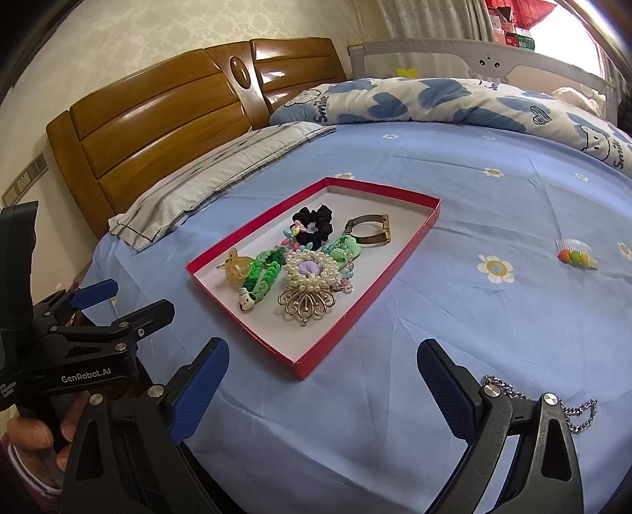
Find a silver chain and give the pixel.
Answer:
(581, 413)

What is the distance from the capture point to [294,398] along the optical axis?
0.537 feet

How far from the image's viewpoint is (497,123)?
54.8cm

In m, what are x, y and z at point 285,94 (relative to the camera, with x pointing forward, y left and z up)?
(1.041, 0.191, 0.943)

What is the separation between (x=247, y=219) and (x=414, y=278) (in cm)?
30.2

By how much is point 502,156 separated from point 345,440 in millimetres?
651

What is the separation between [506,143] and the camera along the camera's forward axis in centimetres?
48.8

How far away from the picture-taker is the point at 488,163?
1.338 ft

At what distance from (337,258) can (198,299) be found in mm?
174

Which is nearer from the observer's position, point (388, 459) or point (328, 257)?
point (388, 459)

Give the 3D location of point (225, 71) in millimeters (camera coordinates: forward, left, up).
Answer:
(761, 435, 906)

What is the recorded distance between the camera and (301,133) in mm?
722

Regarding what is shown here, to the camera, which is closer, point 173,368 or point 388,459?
point 388,459

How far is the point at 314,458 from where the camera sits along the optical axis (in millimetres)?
126

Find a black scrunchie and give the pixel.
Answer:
[314,225]

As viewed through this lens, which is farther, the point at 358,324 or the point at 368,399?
the point at 358,324

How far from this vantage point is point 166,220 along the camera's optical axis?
0.460 metres

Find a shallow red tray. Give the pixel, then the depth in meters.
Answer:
(394, 260), 0.223 meters

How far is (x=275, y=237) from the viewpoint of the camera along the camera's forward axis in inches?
13.37

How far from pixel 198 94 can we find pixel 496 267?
1129mm
